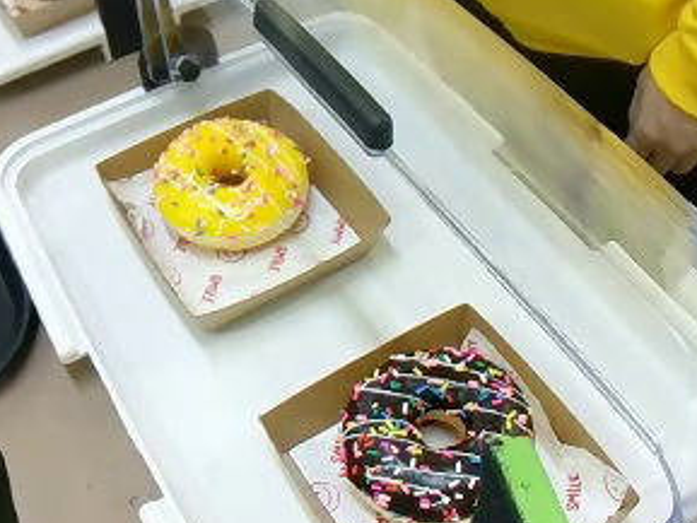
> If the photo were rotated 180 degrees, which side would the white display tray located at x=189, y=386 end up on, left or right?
Right
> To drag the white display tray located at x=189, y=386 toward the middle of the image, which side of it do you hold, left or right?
Right
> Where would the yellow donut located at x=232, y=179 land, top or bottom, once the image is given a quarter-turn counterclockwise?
Bottom
